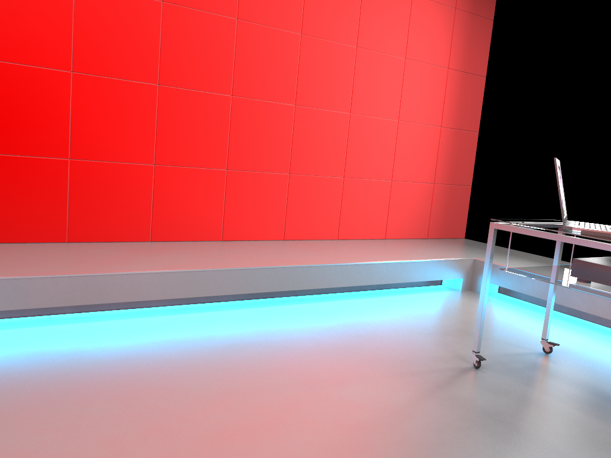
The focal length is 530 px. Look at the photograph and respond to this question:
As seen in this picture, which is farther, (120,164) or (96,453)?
(120,164)

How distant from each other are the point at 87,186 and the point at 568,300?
3.06 m

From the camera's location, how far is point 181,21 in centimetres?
332

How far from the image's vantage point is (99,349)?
2255mm

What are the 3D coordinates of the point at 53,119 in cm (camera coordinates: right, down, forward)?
(-145, -63, 303)

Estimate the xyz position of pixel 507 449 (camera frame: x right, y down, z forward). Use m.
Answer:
(0.66, 0.72, 1.74)

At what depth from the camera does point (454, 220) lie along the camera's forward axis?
194 inches

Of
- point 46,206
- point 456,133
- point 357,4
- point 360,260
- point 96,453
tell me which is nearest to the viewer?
point 96,453

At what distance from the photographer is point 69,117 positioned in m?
3.07

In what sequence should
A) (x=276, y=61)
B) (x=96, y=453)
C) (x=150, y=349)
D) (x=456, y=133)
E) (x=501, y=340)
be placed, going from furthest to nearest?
(x=456, y=133) > (x=276, y=61) > (x=501, y=340) > (x=150, y=349) > (x=96, y=453)

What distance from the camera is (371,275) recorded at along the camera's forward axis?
11.3ft

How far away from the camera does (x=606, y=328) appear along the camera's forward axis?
328cm

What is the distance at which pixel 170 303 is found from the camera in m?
2.96

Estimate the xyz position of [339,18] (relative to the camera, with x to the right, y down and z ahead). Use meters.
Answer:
(0.25, -1.56, 3.92)

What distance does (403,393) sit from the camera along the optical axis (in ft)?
6.88

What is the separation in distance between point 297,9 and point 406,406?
2852 millimetres

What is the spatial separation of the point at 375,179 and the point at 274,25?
145cm

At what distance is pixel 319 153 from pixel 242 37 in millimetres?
1003

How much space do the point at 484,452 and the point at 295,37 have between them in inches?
118

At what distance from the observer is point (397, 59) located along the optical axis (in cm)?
427

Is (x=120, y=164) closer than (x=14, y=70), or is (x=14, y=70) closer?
(x=14, y=70)

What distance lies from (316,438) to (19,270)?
1.63 m

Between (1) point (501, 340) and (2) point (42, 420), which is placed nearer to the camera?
(2) point (42, 420)
